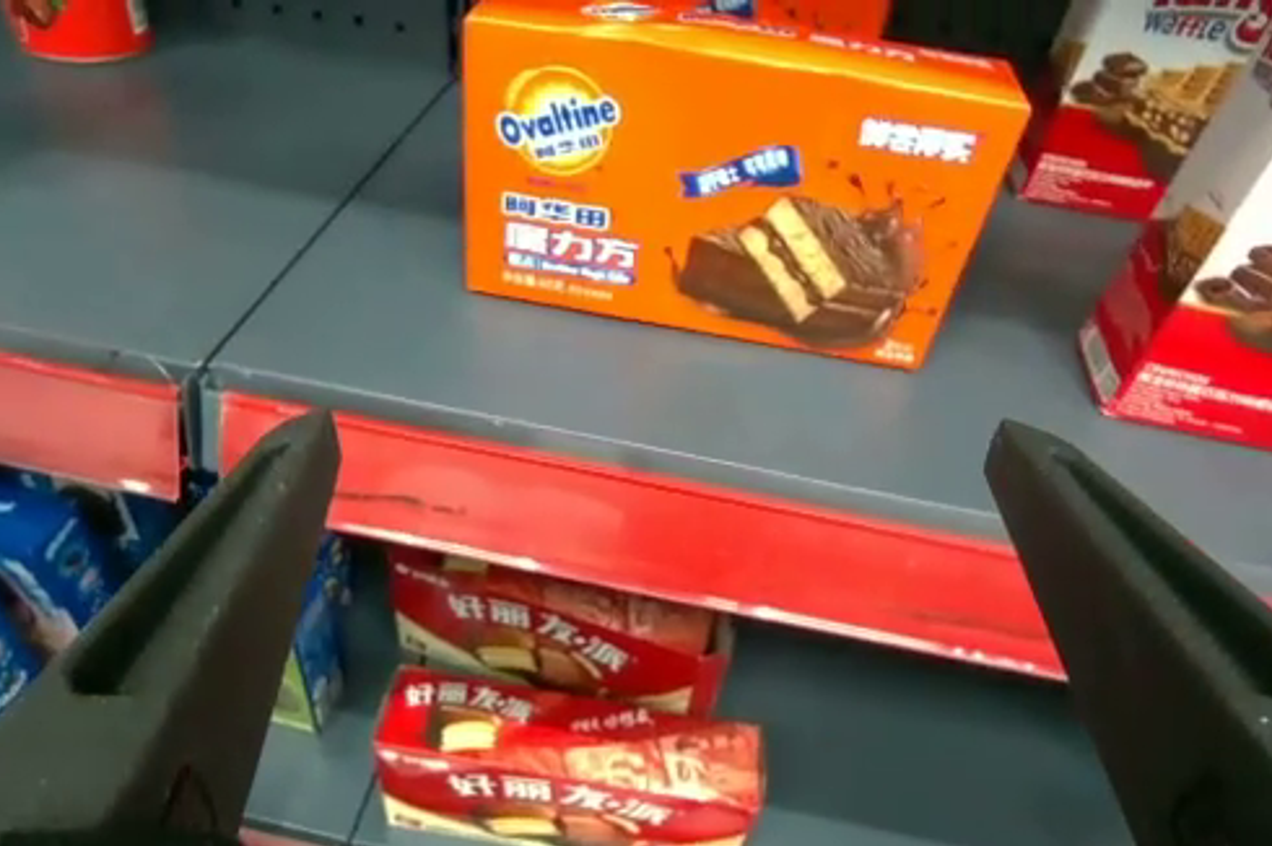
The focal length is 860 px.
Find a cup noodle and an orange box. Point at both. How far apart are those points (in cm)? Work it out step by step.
Cup noodle: pixel (1262, 338), depth ≈ 29.8 cm
Orange box: pixel (730, 182), depth ≈ 29.1 cm
Offset across the image ≈ 19.3 cm
Depth offset = 29.8 − 29.1 = 0.7 cm
Distance = √(offset across the image² + depth offset²) = √(19.3² + 0.7²) = 19.3 cm
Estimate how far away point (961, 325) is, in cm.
36.6
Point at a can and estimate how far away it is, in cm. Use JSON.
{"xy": [97, 40], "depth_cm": 45.6}
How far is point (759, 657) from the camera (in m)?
0.726
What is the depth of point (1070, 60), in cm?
42.1
